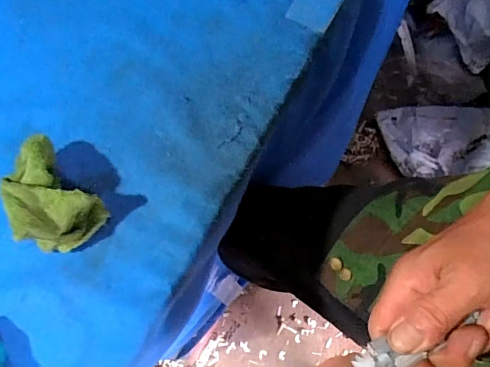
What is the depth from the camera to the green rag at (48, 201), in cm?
31.3
